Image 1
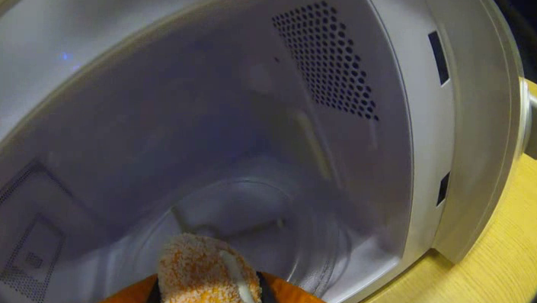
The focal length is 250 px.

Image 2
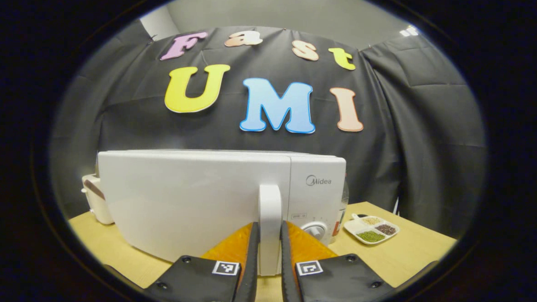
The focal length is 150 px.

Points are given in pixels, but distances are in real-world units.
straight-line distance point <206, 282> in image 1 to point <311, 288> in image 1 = 8.6 cm.
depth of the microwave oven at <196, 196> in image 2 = 15.2 cm.
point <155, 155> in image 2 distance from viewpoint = 15.0 cm.
